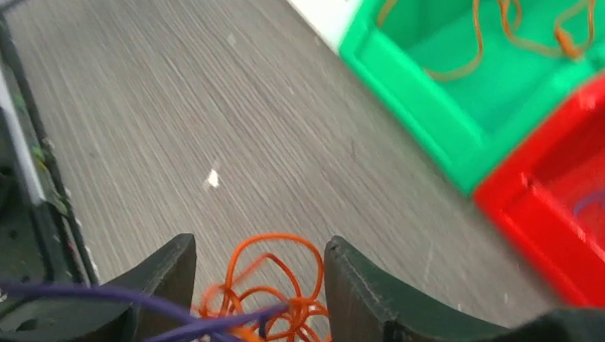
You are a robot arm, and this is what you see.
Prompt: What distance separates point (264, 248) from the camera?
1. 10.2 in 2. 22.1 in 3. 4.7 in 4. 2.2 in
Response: 1.

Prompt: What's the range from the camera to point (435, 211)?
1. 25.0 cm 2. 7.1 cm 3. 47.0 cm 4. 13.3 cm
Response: 1.

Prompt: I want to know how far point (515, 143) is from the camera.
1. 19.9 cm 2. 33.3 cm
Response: 1.

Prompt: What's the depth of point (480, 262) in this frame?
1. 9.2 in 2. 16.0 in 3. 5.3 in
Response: 1.

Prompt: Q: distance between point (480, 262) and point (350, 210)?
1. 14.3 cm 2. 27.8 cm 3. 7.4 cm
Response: 3.

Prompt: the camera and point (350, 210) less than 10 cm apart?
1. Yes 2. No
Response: 2.

